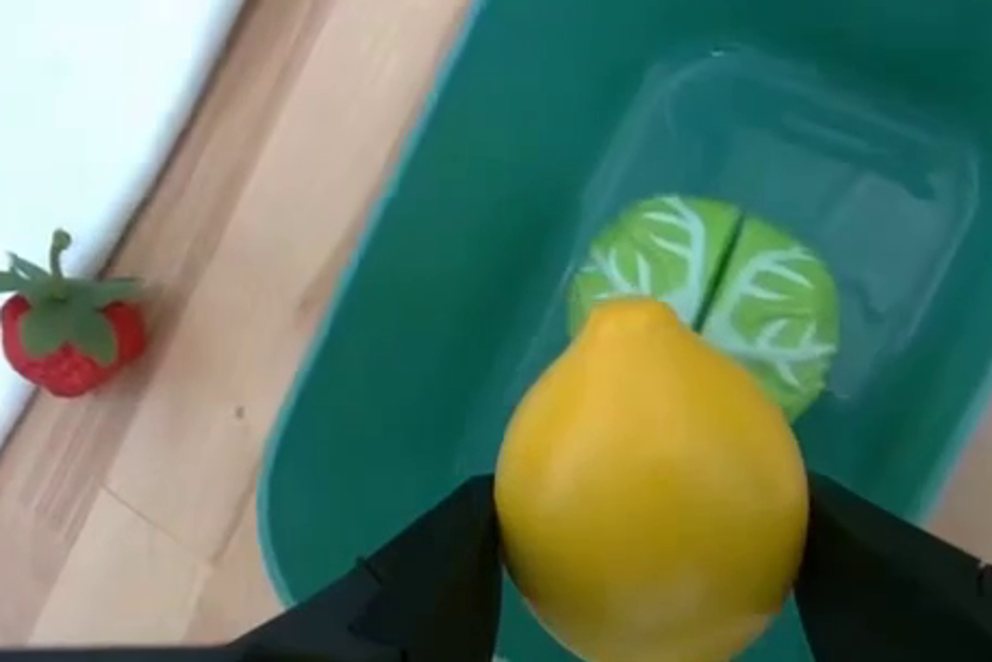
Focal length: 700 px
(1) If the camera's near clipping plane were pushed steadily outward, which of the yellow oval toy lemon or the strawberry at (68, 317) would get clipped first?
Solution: the yellow oval toy lemon
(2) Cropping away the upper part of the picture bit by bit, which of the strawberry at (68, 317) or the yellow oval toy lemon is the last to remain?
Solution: the yellow oval toy lemon
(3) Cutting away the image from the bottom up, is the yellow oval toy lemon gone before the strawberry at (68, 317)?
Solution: yes
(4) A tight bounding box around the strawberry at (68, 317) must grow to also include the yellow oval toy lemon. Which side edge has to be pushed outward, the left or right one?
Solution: right
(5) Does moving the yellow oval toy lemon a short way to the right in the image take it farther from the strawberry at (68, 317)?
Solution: yes
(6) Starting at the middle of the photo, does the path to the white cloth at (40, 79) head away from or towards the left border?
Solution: towards
